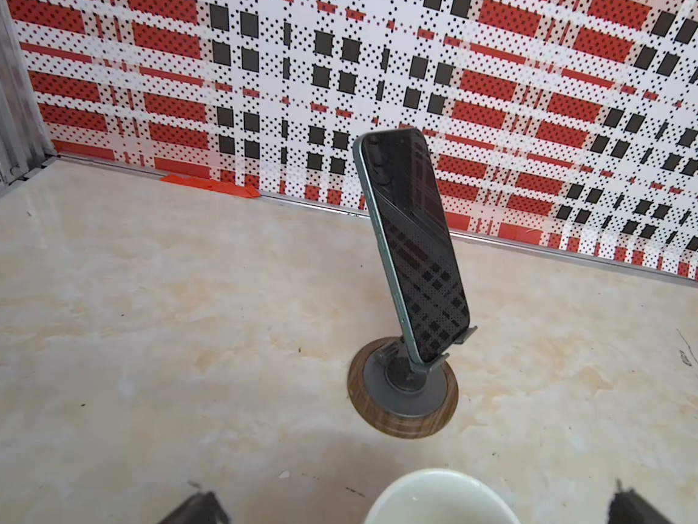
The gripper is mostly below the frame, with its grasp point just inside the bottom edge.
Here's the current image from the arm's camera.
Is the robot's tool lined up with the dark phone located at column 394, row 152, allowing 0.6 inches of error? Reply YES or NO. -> NO
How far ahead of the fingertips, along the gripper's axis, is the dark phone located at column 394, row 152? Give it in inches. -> 8.4
